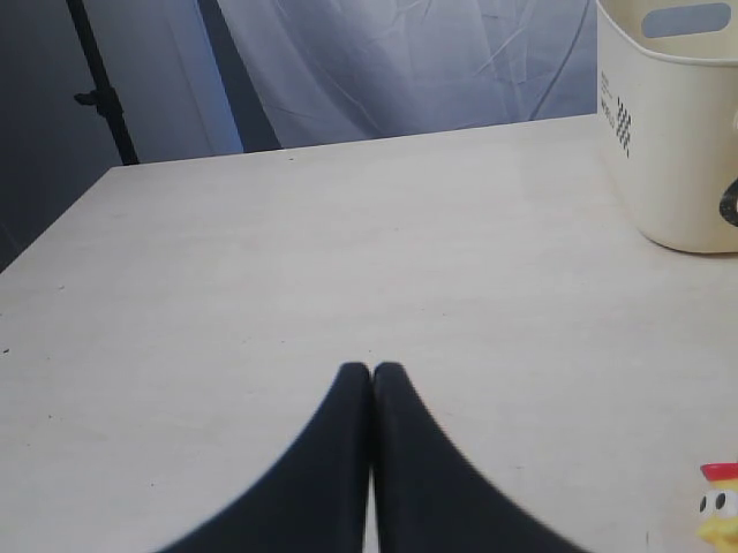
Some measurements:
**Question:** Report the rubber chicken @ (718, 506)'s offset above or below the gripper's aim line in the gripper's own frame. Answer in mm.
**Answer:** down by 130

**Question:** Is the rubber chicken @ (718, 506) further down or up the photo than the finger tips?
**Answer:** down

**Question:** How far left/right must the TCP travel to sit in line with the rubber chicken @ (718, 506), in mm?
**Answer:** right by 159

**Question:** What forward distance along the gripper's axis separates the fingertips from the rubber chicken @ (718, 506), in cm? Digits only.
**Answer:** 10.3

